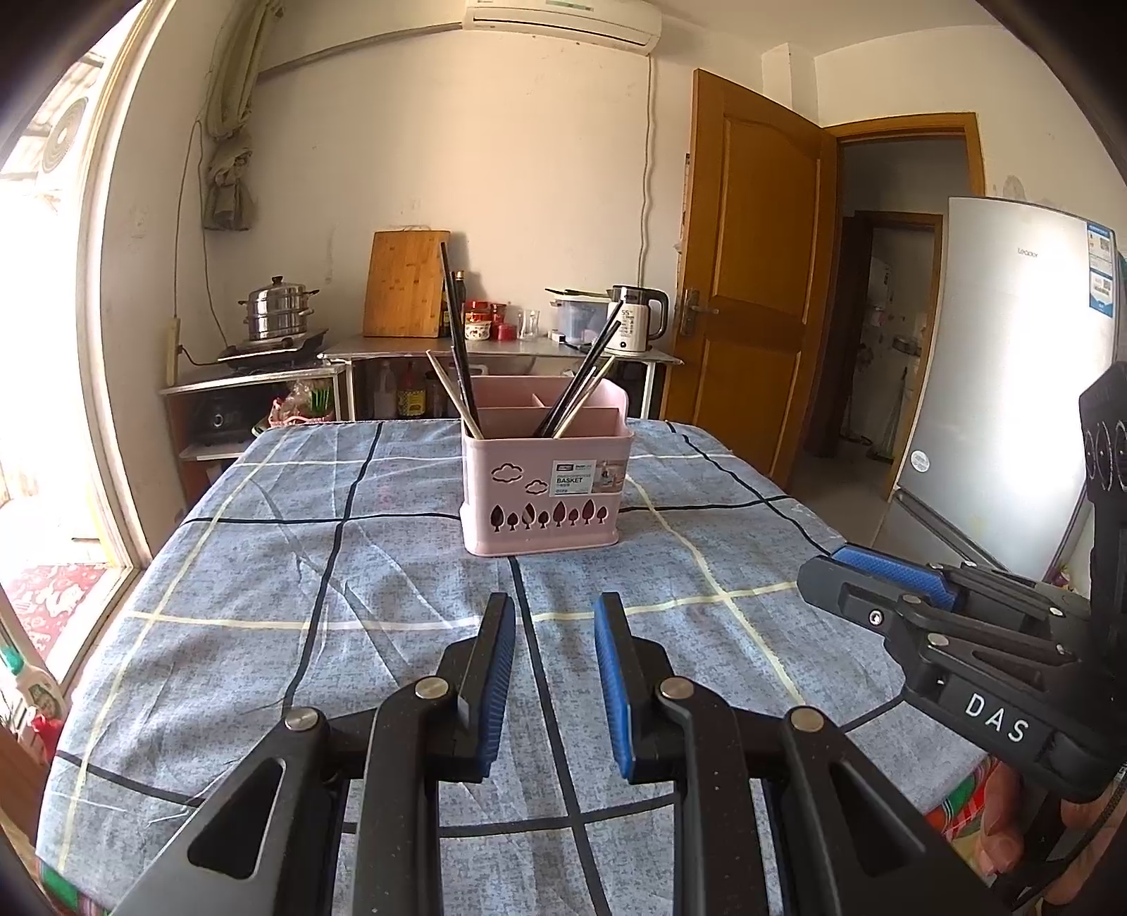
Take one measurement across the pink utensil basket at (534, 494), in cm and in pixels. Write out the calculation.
Actual size: about 14.1 cm
Opposite edges: (463, 464), (625, 469)
Size in the image = sqrt((625 - 463)^2 + (469 - 464)^2) = 162 px
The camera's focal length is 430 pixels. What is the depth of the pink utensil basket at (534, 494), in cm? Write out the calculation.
Depth = focal length * actual size / size in the image = 430 * 14.1 / 162 = 37.4 cm
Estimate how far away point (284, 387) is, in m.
1.26
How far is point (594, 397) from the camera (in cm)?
43.7
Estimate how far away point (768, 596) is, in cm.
34.7
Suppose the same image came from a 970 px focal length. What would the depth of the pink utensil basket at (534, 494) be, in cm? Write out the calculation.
Depth = focal length * actual size / size in the image = 970 * 14.1 / 162 = 84.4 cm
